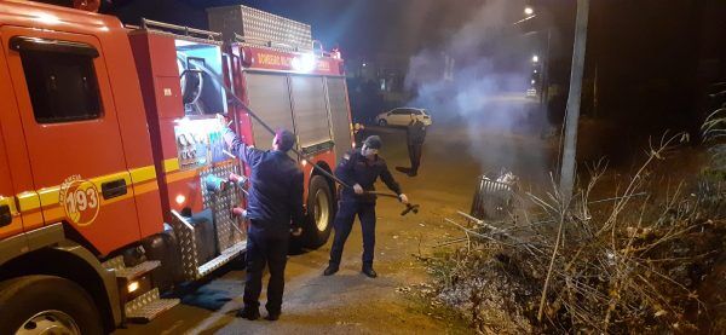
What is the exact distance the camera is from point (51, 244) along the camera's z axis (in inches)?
117

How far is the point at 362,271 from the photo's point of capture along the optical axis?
18.9 feet

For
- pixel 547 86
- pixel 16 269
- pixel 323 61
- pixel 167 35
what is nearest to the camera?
pixel 16 269

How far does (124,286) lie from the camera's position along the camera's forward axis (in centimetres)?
342

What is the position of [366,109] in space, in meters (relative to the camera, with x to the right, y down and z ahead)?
(0.23, -4.40, 37.66)

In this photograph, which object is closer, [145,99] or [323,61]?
[145,99]

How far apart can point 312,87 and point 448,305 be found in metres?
3.67

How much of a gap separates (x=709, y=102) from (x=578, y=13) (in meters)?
7.68

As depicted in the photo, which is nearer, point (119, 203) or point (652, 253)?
point (119, 203)

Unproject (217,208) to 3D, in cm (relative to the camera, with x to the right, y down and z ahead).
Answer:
(-140, 39, 478)

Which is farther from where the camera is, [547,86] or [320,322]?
[547,86]

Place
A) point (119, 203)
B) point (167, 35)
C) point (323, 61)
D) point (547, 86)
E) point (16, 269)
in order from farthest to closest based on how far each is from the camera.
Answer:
1. point (547, 86)
2. point (323, 61)
3. point (167, 35)
4. point (119, 203)
5. point (16, 269)

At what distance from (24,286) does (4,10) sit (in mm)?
1582

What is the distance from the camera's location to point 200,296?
5016 millimetres

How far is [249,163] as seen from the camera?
459 cm

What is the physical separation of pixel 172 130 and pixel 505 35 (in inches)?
1770

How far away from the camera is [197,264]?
426 cm

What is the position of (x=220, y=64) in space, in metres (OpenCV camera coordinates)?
(-1.42, -1.03, 4.96)

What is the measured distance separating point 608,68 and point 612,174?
7.46m

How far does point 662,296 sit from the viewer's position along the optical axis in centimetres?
404

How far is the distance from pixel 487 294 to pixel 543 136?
17.1 metres

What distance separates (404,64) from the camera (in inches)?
2016

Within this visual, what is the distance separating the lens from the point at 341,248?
5.73m
